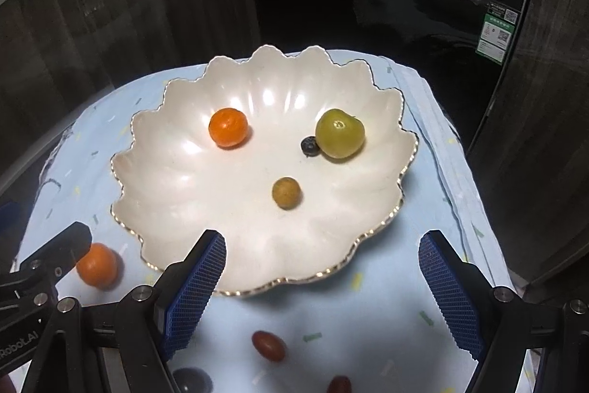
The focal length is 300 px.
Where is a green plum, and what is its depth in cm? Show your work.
Pixel: (340, 134)
Opposite edges: (316, 123), (362, 148)
Apparent size = √((362 − 316)² + (148 − 123)²) = 52 px
Physical size ≈ 4.9 cm
Depth = focal length × physical size / apparent size = 300 × 4.9 / 52 = 28.3 cm
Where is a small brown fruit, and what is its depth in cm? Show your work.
Pixel: (287, 192)
Opposite edges: (278, 180), (296, 206)
Apparent size = √((296 − 278)² + (206 − 180)²) = 32 px
Physical size ≈ 2.8 cm
Depth = focal length × physical size / apparent size = 300 × 2.8 / 32 = 26.2 cm
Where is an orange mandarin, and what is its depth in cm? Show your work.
Pixel: (228, 127)
Opposite edges: (222, 109), (235, 148)
Apparent size = √((235 − 222)² + (148 − 109)²) = 41 px
Physical size ≈ 4.5 cm
Depth = focal length × physical size / apparent size = 300 × 4.5 / 41 = 32.9 cm
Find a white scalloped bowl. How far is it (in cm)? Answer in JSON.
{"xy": [184, 184], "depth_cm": 28.8}
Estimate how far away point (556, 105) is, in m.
0.310
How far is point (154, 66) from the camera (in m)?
0.598
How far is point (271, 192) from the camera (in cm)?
28.2
